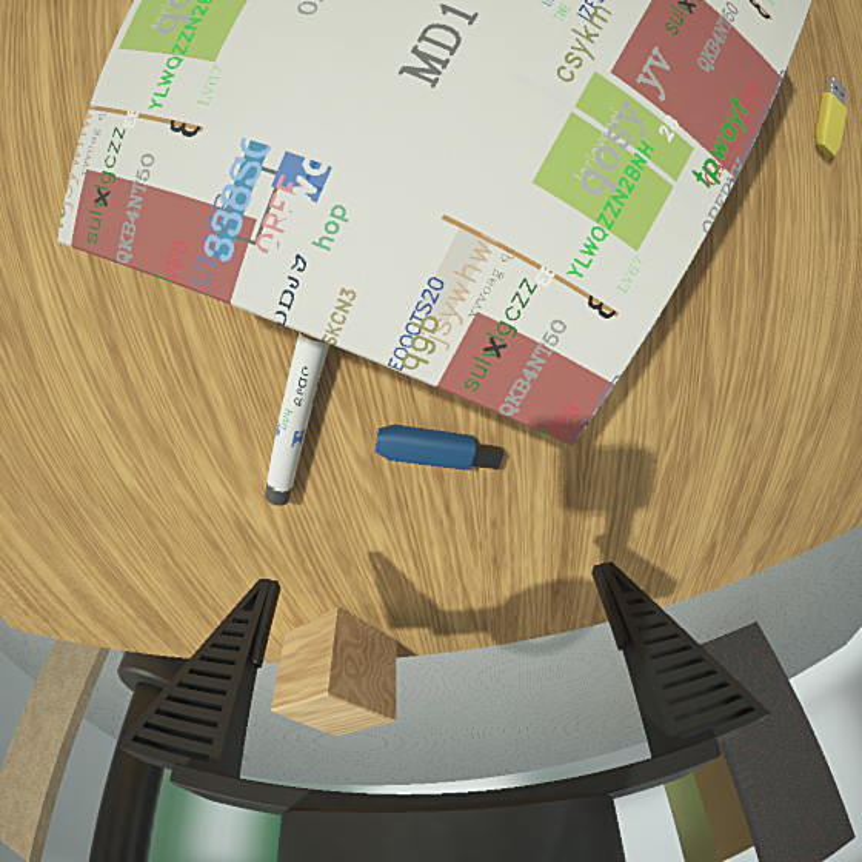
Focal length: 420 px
In this image, the block at (337, 674) sits on the gripper's left.
Measured at the fingertips, my distance to the plug is five centimetres.
Relative to the end effector, the spot at pixel (804, 488) falls on the right.
The axial distance from the jaws to the marker is five centimetres.
I need to move sideways to line up with the marker, and the move is five centimetres to the left.
